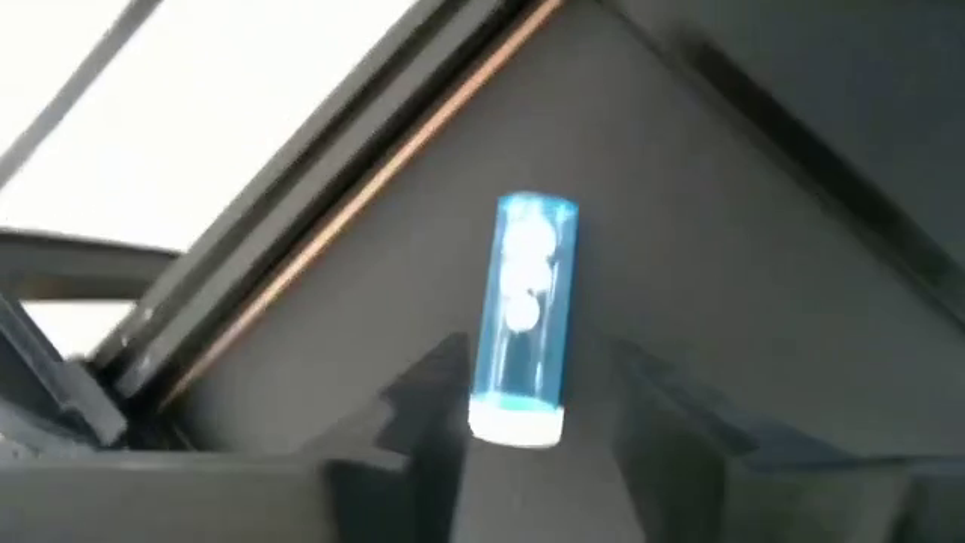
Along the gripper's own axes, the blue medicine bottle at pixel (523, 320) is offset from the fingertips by 1 mm left, 2 mm up and 18 mm forward.
